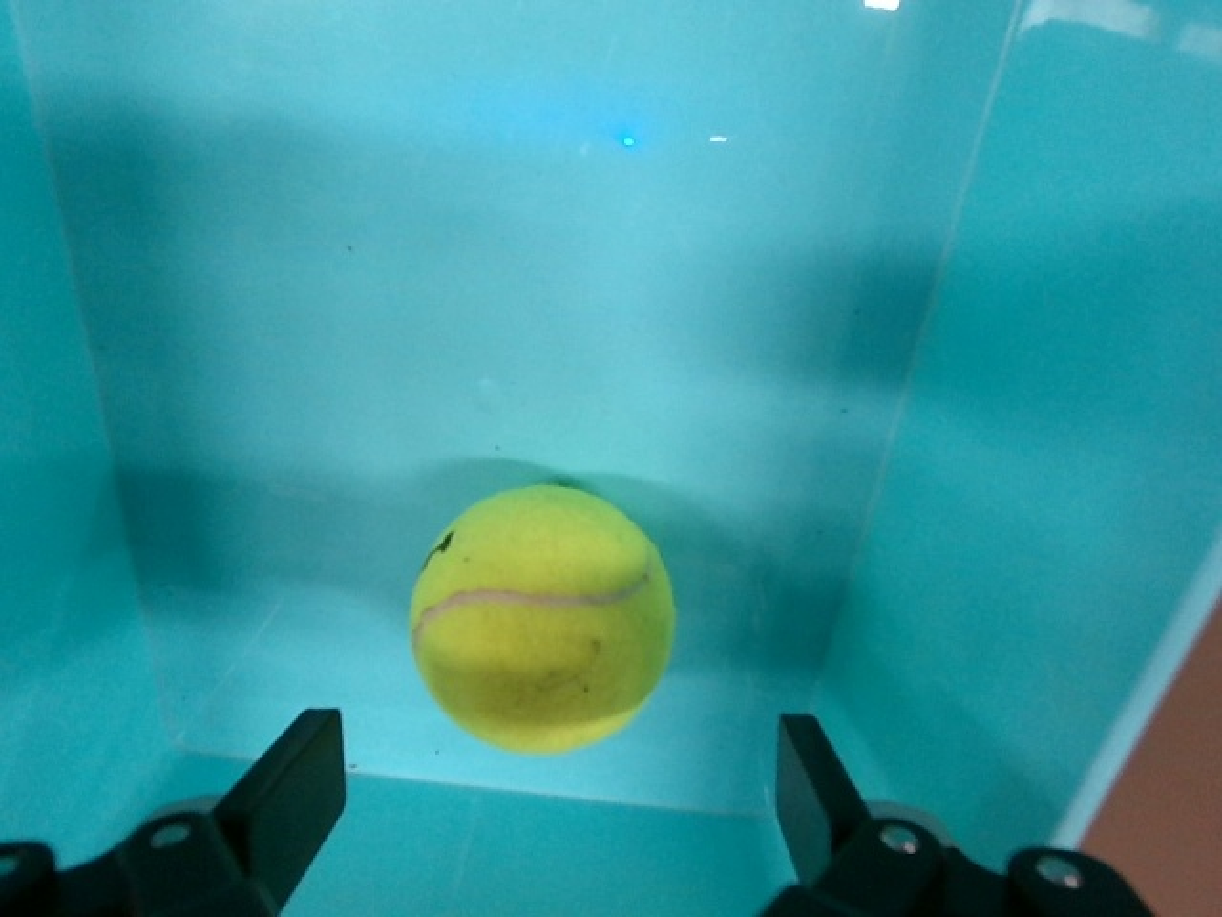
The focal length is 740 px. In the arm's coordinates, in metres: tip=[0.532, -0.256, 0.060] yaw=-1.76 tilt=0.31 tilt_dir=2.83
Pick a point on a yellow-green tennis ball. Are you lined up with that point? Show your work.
Yellow-green tennis ball: at (541, 600)
Where the gripper would land: (570, 702)
Offset right in the picture: about -0.006 m
Offset up in the picture: about 0.023 m
Picture right, in the arm's axes = (cos(yaw), sin(yaw)) = (cos(-1.76), sin(-1.76)) = (-0.188, -0.982)
Picture up, in the arm's axes = (-sin(yaw), cos(yaw)) = (0.982, -0.188)
Move = offset right * picture right + offset up * picture up = -0.006 * (-0.188, -0.982) + 0.023 * (0.982, -0.188) = (0.024, 0.002) m
Goal = tip + move = (0.532, -0.256) + (0.024, 0.002) = (0.556, -0.254) m
Length of the move = sqrt(0.024^2 + 0.002^2) = 0.024 m
Lined up (within 0.02 m)? 0.024 >= 0.02, so no
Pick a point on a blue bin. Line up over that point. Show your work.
Blue bin: at (842, 285)
Where the gripper would land: (570, 702)
Offset right in the picture: about 0.065 m
Offset up in the picture: about 0.087 m
Picture right, in the arm's axes = (cos(yaw), sin(yaw)) = (cos(-1.76), sin(-1.76)) = (-0.188, -0.982)
Picture up, in the arm's axes = (-sin(yaw), cos(yaw)) = (0.982, -0.188)
Move = offset right * picture right + offset up * picture up = 0.065 * (-0.188, -0.982) + 0.087 * (0.982, -0.188) = (0.073, -0.080) m
Goal = tip + move = (0.532, -0.256) + (0.073, -0.080) = (0.605, -0.336) m
Length of the move = sqrt(0.073^2 + (-0.080)^2) = 0.108 m
Lined up to begin with (within 0.02 m)? 0.108 >= 0.02, so no
